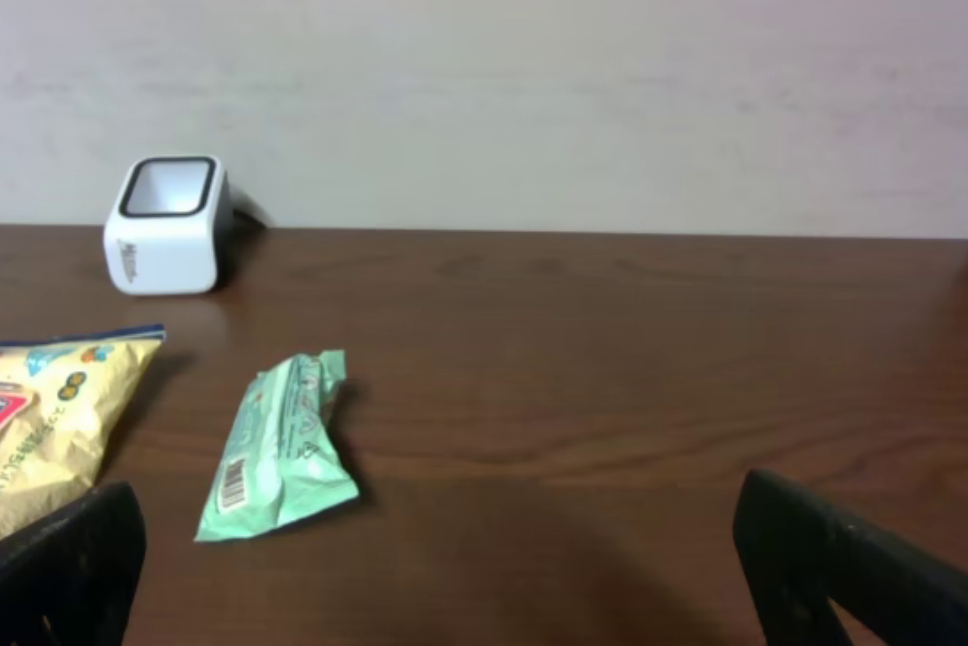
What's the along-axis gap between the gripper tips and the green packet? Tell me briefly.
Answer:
Something like 16.3 centimeters.
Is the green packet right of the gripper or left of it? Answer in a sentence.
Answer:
For the green packet, it's left.
